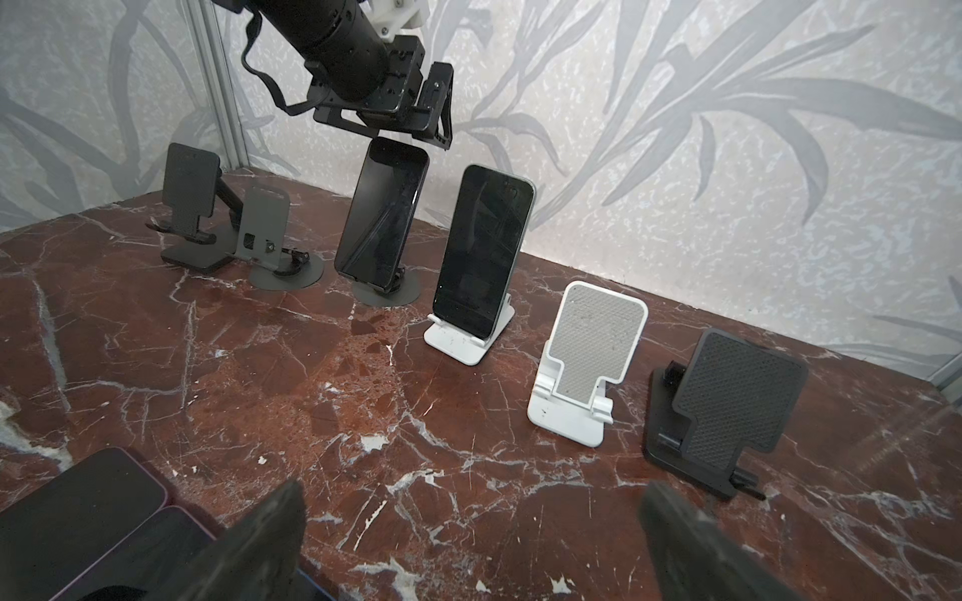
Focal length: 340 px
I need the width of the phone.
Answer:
7.3 cm.
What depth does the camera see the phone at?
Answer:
36.7 cm.
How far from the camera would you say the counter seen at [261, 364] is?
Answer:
31.3 cm.
